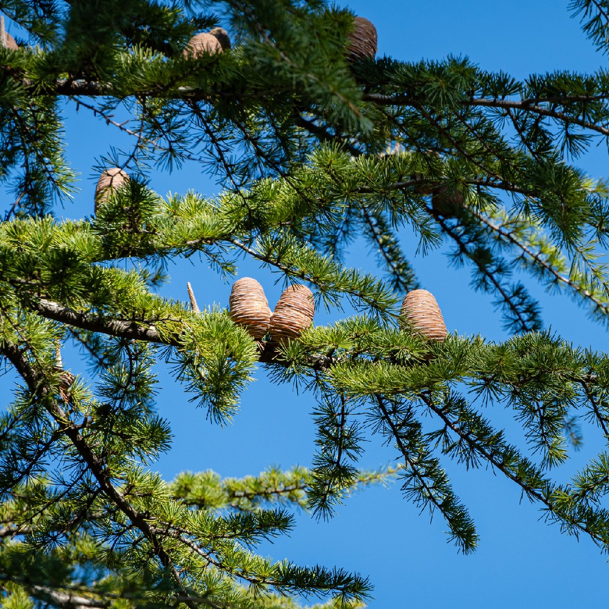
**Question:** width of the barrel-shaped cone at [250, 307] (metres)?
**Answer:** 0.050 metres

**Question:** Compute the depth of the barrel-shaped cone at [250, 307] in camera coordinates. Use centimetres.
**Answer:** 122.5 centimetres

